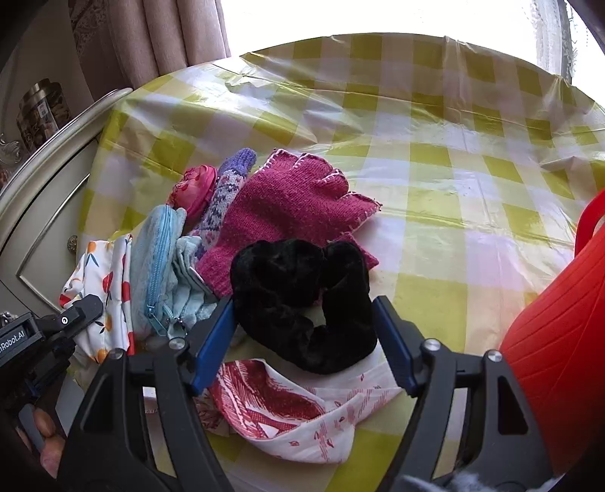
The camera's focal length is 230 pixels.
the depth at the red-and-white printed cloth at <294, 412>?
9.2 centimetres.
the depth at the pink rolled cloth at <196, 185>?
20.6 centimetres.
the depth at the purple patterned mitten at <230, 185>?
18.3 centimetres.
